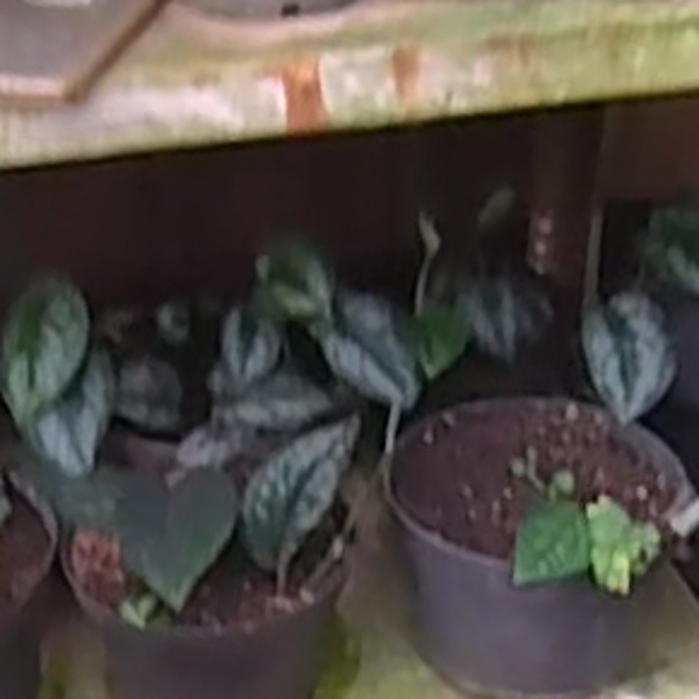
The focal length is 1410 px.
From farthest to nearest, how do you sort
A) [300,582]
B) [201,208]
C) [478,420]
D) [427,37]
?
[201,208], [478,420], [300,582], [427,37]

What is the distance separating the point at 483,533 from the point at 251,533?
0.163 metres

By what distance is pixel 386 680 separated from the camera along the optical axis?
2.993ft

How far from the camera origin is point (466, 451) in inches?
36.46

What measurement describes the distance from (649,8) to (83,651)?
557 mm

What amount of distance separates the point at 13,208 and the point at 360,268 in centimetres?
28.4

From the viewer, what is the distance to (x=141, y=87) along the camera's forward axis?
1.968 feet

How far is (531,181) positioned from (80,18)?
484 mm

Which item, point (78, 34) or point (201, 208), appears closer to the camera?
point (78, 34)

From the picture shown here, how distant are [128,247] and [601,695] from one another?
1.653 feet

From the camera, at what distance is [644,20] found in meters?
0.642

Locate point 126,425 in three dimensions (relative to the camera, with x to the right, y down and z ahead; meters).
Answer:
(-0.148, 0.051, 0.931)

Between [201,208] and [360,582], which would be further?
[201,208]

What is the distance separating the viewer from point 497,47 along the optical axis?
630 millimetres

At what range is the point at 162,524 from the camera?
2.714ft

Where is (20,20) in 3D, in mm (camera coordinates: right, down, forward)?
(-152, -153, 647)

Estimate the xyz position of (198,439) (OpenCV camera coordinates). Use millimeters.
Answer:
(-99, 60, 926)

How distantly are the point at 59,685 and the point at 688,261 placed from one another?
488 millimetres

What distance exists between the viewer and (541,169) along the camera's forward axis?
1.071 meters

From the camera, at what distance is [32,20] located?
65.0 centimetres

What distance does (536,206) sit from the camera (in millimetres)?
1074

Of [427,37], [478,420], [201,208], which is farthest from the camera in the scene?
[201,208]

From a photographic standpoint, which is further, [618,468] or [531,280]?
[531,280]
